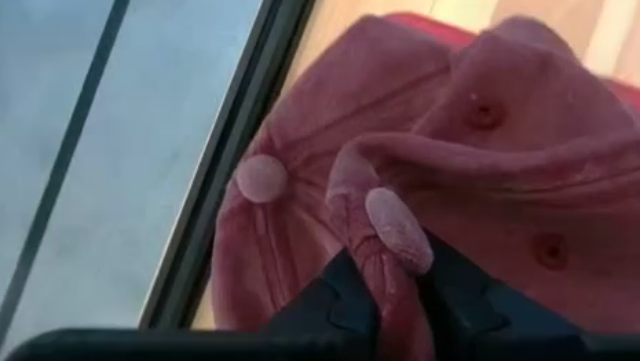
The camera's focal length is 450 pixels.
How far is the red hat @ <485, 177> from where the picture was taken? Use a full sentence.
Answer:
The red hat @ <485, 177> has a depth from the camera of 10 cm.
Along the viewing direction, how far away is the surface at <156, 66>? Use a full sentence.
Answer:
The surface at <156, 66> is at a depth of 143 cm.
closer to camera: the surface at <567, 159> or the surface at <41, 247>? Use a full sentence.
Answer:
In this photo, of the surface at <567, 159> and the surface at <41, 247>, the one closer to the camera is the surface at <567, 159>.
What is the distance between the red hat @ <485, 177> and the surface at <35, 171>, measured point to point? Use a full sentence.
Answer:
The red hat @ <485, 177> and the surface at <35, 171> are 179 cm apart.
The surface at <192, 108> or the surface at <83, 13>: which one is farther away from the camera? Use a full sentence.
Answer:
Checking the surface at <192, 108> against the surface at <83, 13>, the farther from the camera turns out to be the surface at <83, 13>.
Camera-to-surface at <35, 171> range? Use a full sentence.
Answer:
From the viewpoint of this photo, the surface at <35, 171> is 159 cm away.
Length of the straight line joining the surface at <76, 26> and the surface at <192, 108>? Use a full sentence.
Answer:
Going straight from the surface at <76, 26> to the surface at <192, 108> covers 63 cm.
